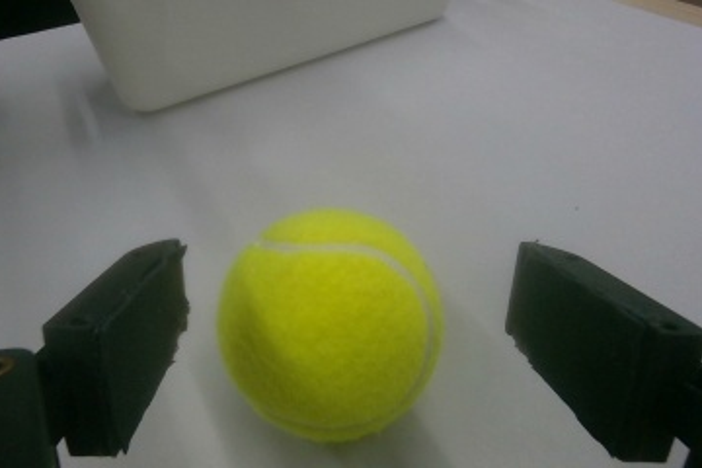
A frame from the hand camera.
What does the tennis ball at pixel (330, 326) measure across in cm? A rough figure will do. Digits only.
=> 6
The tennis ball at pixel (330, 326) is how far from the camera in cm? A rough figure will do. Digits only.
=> 10
